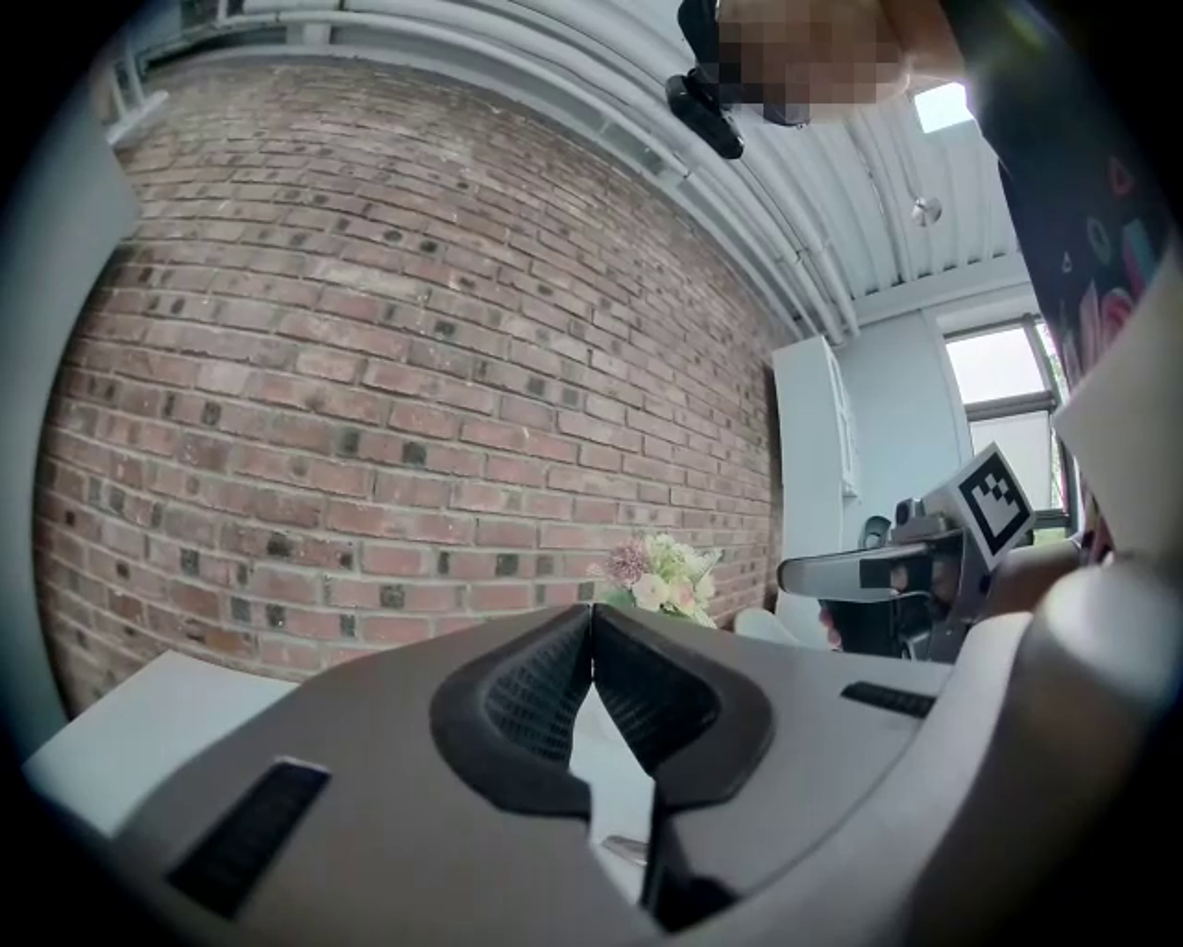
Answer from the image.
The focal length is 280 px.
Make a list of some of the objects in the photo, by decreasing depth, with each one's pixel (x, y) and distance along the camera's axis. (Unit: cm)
1. white cabinet: [817, 433]; 101.0 cm
2. white chair: [795, 622]; 93.3 cm
3. flower bouquet: [657, 572]; 32.3 cm

